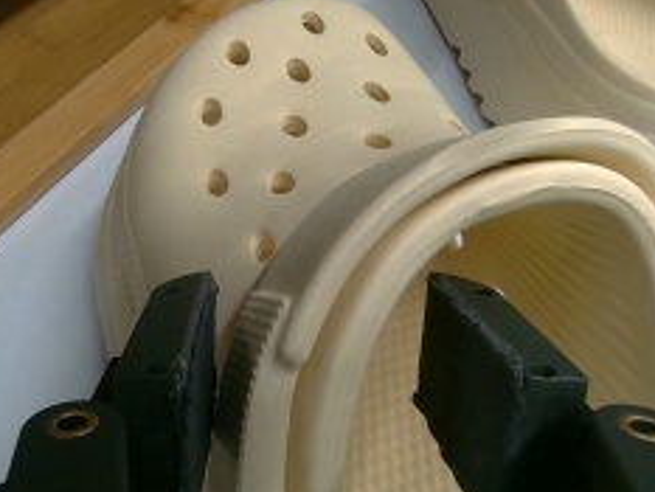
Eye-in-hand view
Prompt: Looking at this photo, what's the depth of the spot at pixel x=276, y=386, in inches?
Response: ~3.1 inches

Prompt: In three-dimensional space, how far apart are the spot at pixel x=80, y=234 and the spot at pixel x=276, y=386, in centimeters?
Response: ~14.5 centimeters

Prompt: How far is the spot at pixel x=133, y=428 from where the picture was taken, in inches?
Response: ~2.7 inches

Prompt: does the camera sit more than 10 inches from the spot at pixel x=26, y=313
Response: no

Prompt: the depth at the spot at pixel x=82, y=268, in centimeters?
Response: ~19.2 centimeters

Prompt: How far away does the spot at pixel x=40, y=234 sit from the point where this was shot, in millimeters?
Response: ~196 millimeters

